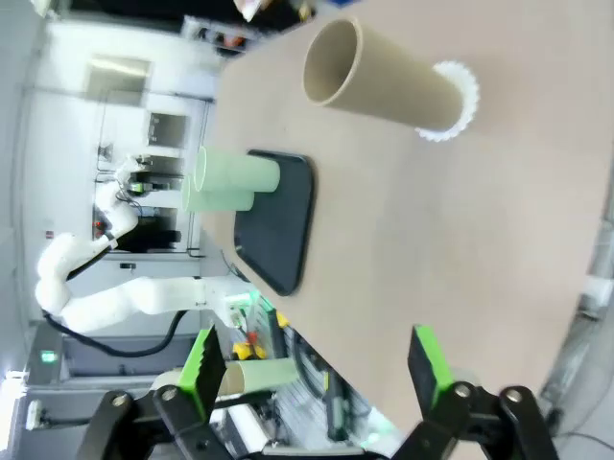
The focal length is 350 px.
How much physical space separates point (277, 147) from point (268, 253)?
0.222 metres

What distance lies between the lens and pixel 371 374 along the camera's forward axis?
0.448 meters

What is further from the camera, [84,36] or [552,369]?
[84,36]

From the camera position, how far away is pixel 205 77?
3.984 metres

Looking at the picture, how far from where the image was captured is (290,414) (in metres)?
0.946

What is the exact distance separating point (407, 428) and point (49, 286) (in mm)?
1025

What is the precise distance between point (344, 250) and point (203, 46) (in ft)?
14.480

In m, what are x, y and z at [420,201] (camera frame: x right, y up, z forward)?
(0.126, 0.043, 0.388)

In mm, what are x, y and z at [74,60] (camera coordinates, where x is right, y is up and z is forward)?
(-2822, 2121, 3053)

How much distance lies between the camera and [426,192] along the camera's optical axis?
1.251 ft

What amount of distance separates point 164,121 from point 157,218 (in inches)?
48.57

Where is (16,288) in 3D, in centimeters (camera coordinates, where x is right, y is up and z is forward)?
(-354.1, -59.8, 306.6)

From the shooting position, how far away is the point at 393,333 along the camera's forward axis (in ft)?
1.370

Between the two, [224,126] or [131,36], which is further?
[131,36]

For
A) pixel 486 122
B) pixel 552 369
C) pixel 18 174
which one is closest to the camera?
pixel 552 369

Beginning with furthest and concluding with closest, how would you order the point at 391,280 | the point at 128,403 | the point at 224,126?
1. the point at 224,126
2. the point at 391,280
3. the point at 128,403

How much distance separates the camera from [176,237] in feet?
14.102

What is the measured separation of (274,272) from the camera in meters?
0.691

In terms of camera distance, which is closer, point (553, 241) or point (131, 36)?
point (553, 241)

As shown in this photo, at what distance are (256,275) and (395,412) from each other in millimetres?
457

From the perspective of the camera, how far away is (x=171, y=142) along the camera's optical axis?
3979mm

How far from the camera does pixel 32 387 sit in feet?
8.579

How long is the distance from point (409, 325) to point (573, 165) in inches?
10.09
